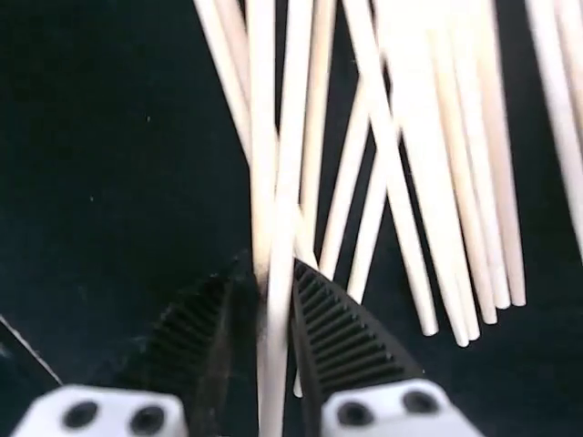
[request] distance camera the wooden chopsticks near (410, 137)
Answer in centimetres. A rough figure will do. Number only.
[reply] 12
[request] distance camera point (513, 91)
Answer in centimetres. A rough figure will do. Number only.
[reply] 12
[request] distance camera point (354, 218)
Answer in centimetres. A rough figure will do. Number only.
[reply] 14
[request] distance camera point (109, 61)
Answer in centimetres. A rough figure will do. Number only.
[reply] 12
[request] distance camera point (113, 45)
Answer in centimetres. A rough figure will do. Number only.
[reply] 12
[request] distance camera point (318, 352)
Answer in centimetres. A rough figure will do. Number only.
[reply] 9
